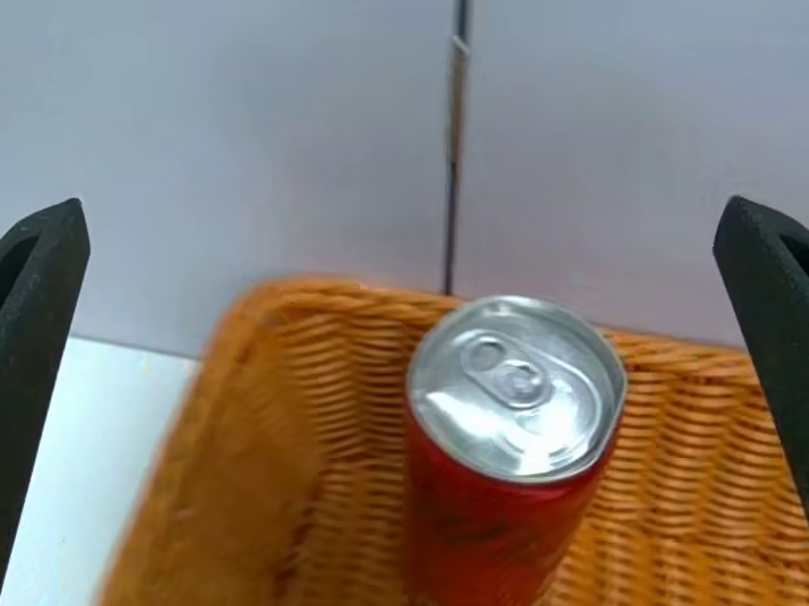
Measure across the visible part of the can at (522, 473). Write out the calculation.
Physical span ~ 5.2 cm
Opposite edges: (407, 449), (596, 489)
Span in the image = sqrt((596 - 407)**2 + (489 - 449)**2) = 193 px
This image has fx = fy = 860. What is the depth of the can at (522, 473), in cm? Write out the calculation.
Distance from the camera = focal length * physical span / span in the image = 860 * 5.2 / 193 = 23.2 cm
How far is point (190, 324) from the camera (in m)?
0.405
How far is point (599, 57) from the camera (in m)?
0.237
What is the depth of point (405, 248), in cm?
32.3
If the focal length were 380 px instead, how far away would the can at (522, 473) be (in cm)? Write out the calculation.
Distance from the camera = focal length * physical span / span in the image = 380 * 5.2 / 193 = 10.2 cm
